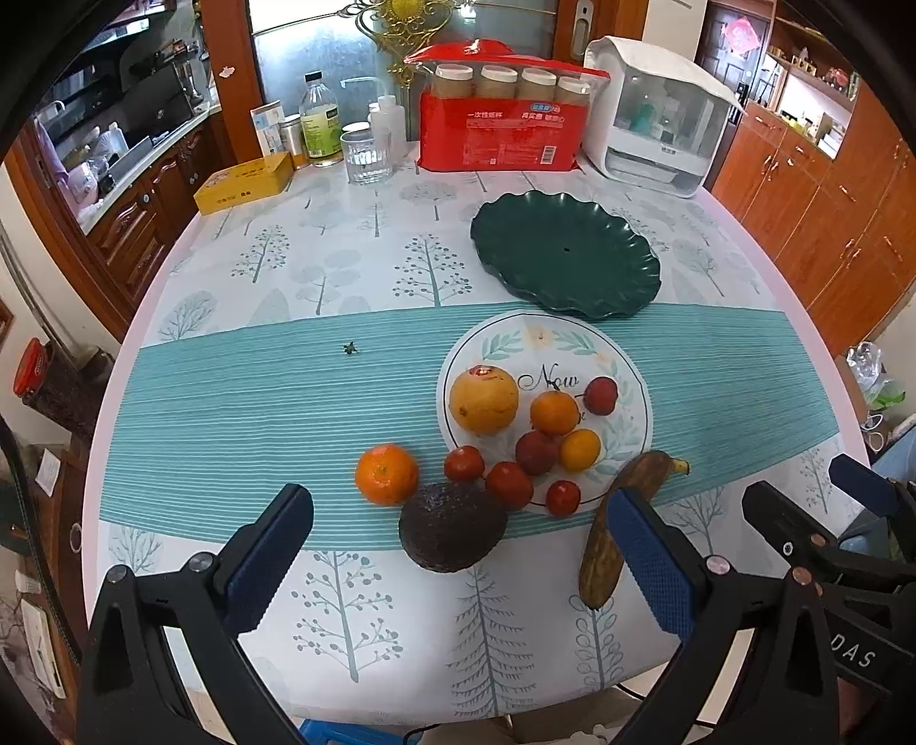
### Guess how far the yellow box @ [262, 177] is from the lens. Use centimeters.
About 46.0 centimeters.

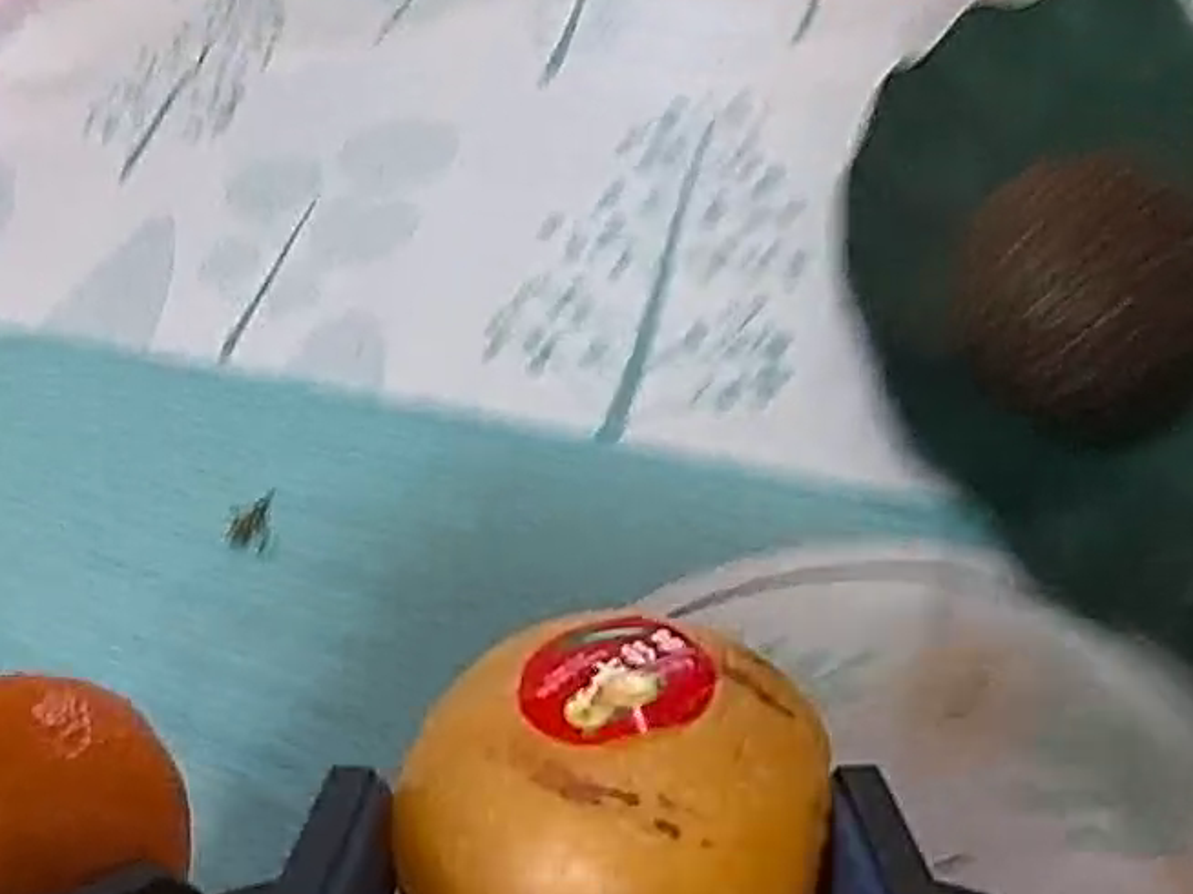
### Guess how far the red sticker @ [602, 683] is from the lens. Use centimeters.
About 11.1 centimeters.

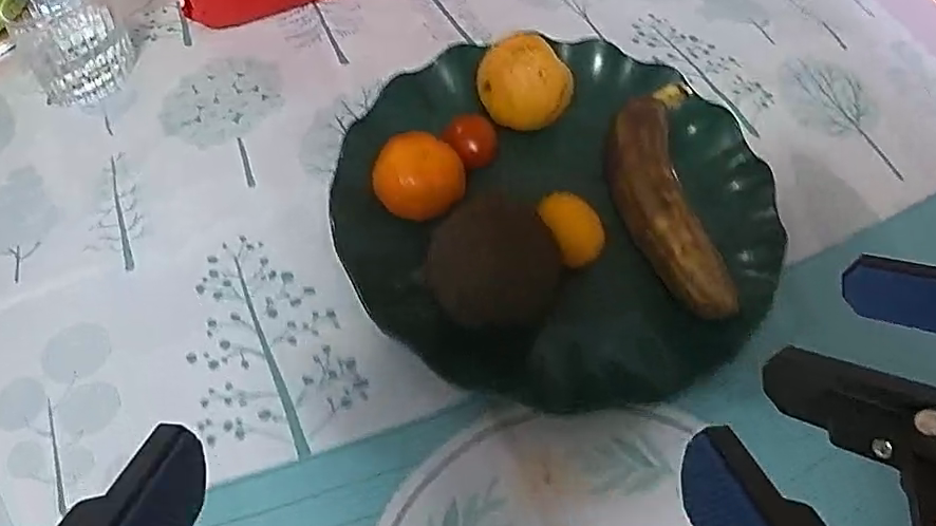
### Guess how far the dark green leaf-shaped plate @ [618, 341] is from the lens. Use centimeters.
About 30.4 centimeters.

